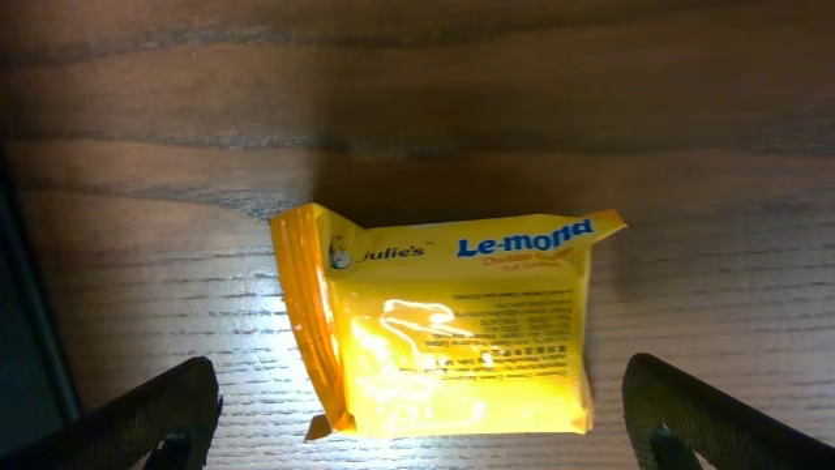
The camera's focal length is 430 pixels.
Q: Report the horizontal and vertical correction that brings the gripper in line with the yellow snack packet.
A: right by 0.2 inches / up by 0.8 inches
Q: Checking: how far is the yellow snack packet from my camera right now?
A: 3.5 inches
